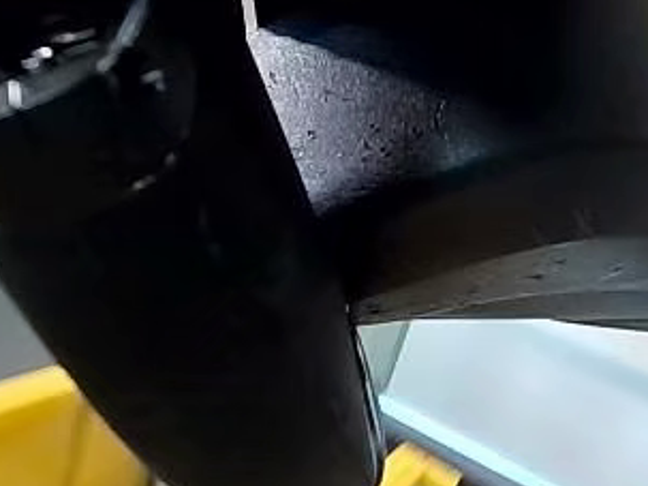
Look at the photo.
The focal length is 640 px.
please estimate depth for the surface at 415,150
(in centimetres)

~8.3 centimetres

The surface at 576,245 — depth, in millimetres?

~90 millimetres

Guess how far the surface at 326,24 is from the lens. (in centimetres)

~9.8 centimetres

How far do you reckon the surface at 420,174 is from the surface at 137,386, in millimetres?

~43 millimetres

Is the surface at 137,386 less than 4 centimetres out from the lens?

no

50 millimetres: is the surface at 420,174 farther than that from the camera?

yes

